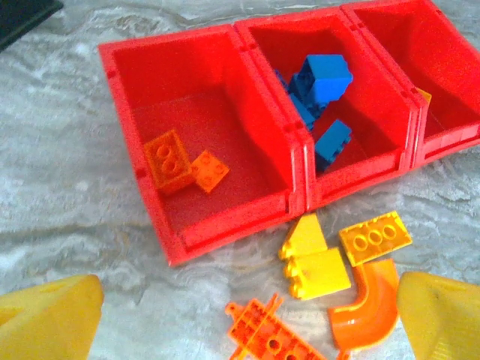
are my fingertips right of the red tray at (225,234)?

Yep.

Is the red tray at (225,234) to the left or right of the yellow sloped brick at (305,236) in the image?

left

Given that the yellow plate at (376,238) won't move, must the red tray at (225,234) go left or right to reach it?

right

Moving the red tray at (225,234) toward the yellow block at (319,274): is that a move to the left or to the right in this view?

right

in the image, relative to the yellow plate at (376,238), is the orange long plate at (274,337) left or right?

left

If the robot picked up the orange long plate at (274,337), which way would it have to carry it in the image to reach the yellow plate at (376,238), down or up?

up

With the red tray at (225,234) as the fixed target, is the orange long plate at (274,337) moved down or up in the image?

up

